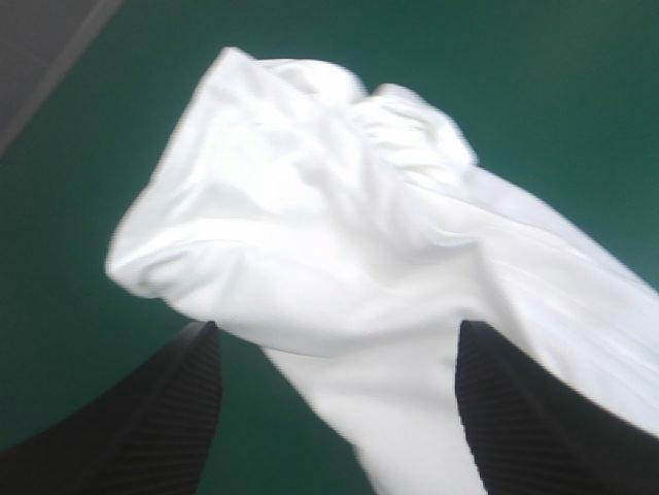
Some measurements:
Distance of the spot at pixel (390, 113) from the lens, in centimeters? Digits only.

31

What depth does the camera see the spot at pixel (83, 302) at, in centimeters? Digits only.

41

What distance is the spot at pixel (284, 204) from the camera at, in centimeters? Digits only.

31

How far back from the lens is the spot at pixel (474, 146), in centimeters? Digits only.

28

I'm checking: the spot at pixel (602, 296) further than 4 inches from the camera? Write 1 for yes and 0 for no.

1

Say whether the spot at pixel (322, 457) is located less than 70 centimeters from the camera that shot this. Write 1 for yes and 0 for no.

1

